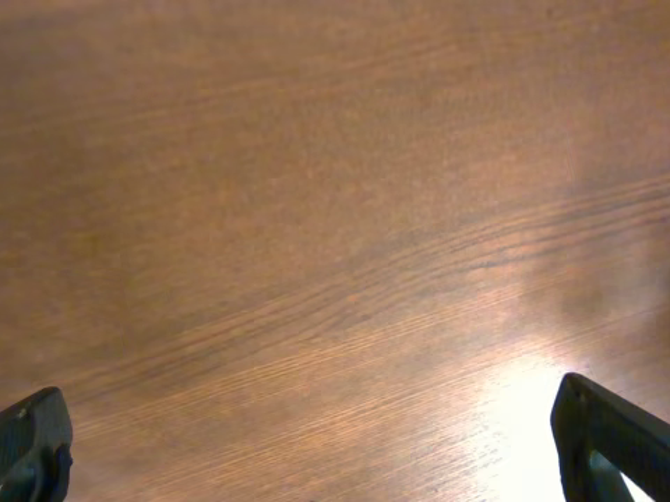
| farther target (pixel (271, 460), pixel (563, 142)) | Pixel (563, 142). |
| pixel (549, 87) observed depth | 15 in. |
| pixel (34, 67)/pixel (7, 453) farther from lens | Pixel (34, 67). |
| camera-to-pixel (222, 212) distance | 13 in. |
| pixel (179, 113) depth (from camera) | 13 in. |
